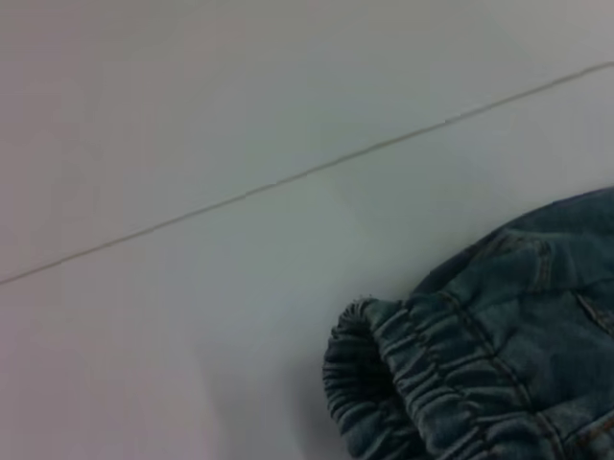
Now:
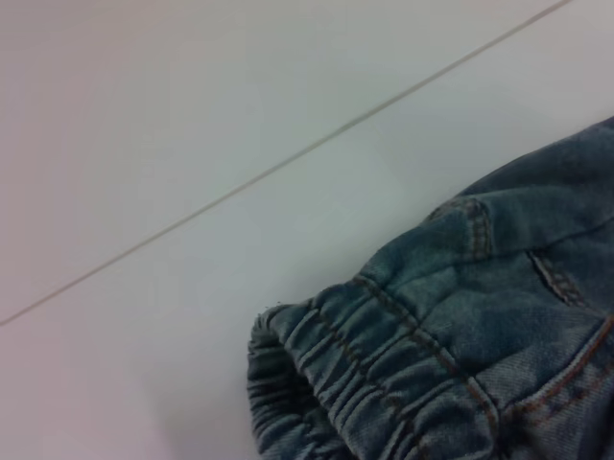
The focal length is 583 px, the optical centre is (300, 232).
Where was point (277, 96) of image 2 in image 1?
[320, 104]
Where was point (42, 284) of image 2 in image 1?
[85, 234]
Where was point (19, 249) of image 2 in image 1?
[64, 200]
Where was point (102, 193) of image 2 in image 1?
[148, 162]
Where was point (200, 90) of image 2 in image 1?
[248, 86]
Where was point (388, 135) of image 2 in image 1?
[418, 155]
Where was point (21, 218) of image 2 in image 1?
[68, 173]
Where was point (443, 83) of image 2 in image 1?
[472, 119]
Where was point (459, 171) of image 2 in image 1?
[479, 196]
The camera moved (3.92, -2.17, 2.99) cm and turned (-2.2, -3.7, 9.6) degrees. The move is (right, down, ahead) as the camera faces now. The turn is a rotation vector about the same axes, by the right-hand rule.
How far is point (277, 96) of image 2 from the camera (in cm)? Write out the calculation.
Same point in image 1: (320, 104)
Lens distortion: small
Corrected for the turn = (320, 104) rotated by (2.2, 3.7, -9.6) degrees = (334, 75)
Parallax in x = 334 − 277 = 57 px
Pixels from centre = 334 − 300 = 34 px
Depth = (focal length × move right − pixels from centre × move ahead) ÷ parallax = (583 × 3.92 − 34 × 2.99) ÷ 57 = (2285.36 − 101.66) ÷ 57 = 2183.7 ÷ 57 = 38.3 cm
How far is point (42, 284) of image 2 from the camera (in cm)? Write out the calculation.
Same point in image 1: (85, 234)
Lens distortion: small
Corrected for the turn = (85, 234) rotated by (2.2, 3.7, -9.6) degrees = (128, 244)
Parallax in x = 128 − 42 = 86 px
Pixels from centre = 128 − 300 = -172 px
Depth = (focal length × move right − pixels from centre × move ahead) ÷ parallax = (583 × 3.92 − (-172) × 2.99) ÷ 86 = (2285.36 − (-514.28)) ÷ 86 = 2799.64 ÷ 86 = 32.6 cm
